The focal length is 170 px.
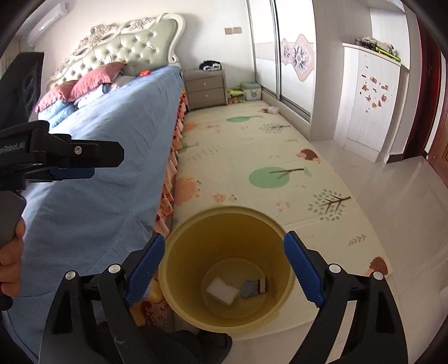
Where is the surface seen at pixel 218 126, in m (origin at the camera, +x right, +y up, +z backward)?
(-0.037, 0.500, -1.315)

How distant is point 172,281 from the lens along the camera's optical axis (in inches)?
12.78

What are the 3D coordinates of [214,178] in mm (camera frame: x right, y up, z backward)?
(-42, 47, -874)

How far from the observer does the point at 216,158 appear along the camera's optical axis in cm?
100.0

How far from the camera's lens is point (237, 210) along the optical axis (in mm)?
406

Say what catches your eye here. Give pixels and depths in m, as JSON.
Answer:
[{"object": "round yellow plastic bin", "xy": [179, 283], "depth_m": 0.365}, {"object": "white foam block", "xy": [222, 290], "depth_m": 0.447}]

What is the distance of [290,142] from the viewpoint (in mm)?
1052

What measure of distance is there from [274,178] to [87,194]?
30.71 inches

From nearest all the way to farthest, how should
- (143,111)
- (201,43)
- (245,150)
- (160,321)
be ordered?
(160,321) → (143,111) → (245,150) → (201,43)

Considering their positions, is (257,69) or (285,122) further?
(257,69)

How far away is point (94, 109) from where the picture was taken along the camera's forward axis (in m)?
0.521

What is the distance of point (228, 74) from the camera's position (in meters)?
1.739

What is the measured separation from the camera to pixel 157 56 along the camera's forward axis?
1347 mm

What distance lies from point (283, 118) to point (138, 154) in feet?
4.180

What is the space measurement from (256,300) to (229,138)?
99.4 cm

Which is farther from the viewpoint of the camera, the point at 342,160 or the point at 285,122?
the point at 285,122

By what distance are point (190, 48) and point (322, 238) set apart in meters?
2.118

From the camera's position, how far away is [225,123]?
132.8cm
